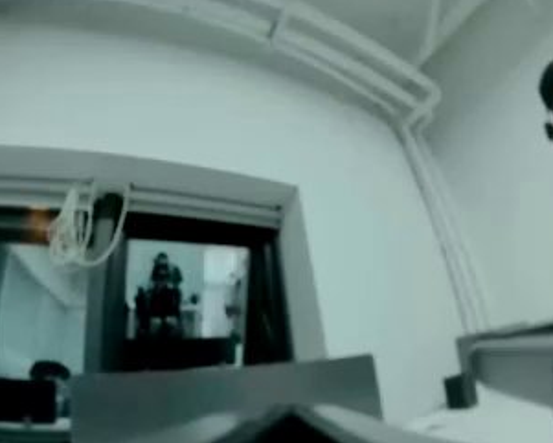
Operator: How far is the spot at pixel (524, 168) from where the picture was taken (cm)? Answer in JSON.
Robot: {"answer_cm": 143}
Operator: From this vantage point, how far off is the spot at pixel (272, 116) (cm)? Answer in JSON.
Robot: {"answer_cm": 148}
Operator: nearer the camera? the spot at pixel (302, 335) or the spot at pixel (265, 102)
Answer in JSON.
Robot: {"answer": "spot at pixel (302, 335)"}
